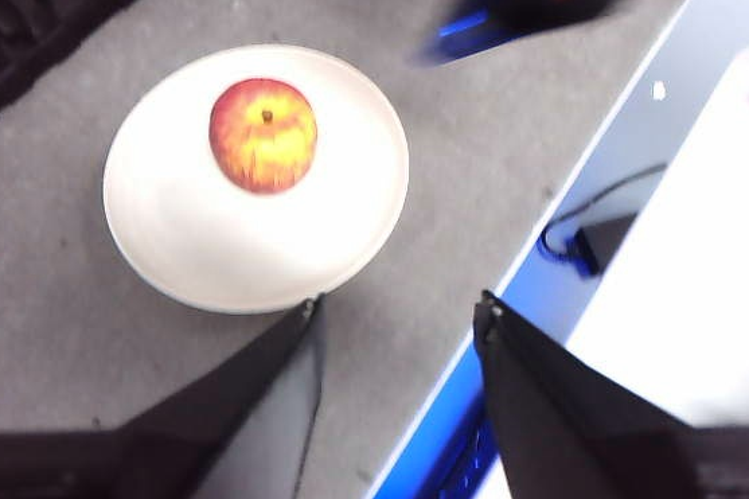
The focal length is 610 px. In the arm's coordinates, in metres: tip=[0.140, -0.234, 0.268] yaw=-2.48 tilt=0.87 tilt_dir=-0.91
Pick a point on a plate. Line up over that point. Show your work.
Plate: pixel (222, 248)
Spot straight below the gripper: (405, 468)
Offset right in the image ≈ -0.120 m
Offset up in the image ≈ 0.131 m
Image right, in the arm's axes = (cos(yaw), sin(yaw)) = (cos(-2.48), sin(-2.48)) = (-0.789, -0.614)
Image up, in the arm's axes = (-sin(yaw), cos(yaw)) = (0.614, -0.789)
Move = offset right × image right + offset up × image up = -0.120 × (-0.789, -0.614) + 0.131 × (0.614, -0.789) = (0.175, -0.030) m
New position = tip + move = (0.140, -0.234) + (0.175, -0.030) = (0.315, -0.264) m
Distance to move = √(0.175² + (-0.030)²) = 0.178 m
Lined up before the move (within 0.02 m)? 0.178 ≥ 0.02, so no
